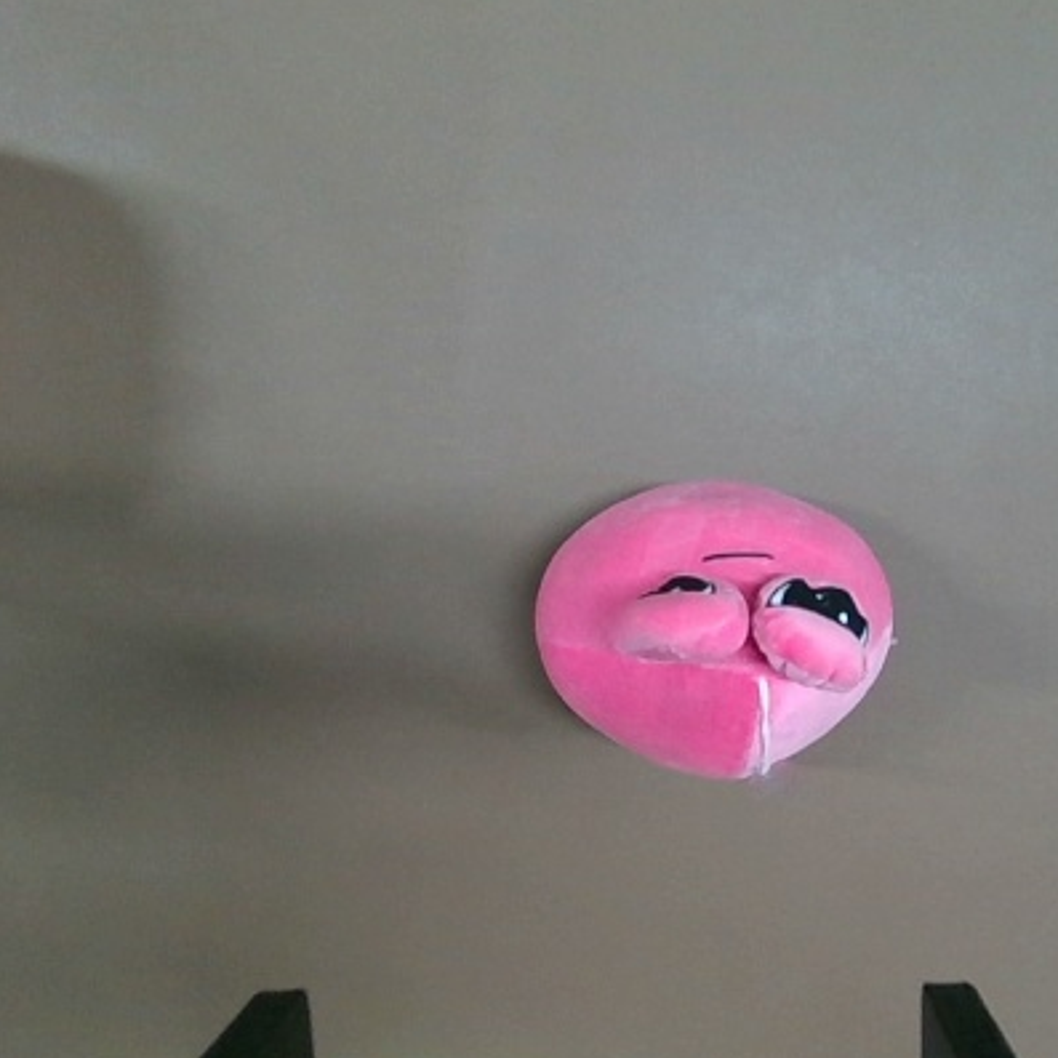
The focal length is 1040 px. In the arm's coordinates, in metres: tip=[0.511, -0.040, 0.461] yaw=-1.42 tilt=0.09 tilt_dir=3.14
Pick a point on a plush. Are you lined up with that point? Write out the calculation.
Plush: pixel (712, 611)
Where the gripper would land: (661, 642)
Error right in the picture ≈ 0.022 m
Error up in the picture ≈ 0.012 m
Picture right, in the arm's axes = (cos(yaw), sin(yaw)) = (cos(-1.42), sin(-1.42)) = (0.150, -0.989)
Picture up, in the arm's axes = (-sin(yaw), cos(yaw)) = (0.989, 0.150)
Move = error right × picture right + error up × picture up = 0.022 × (0.150, -0.989) + 0.012 × (0.989, 0.150) = (0.015, -0.020) m
Target = tip + move = (0.511, -0.040) + (0.015, -0.020) = (0.526, -0.060) m
Distance to move = √(0.015² + (-0.020)²) = 0.025 m
Lined up (within 0.02 m)? 0.025 ≥ 0.02, so no
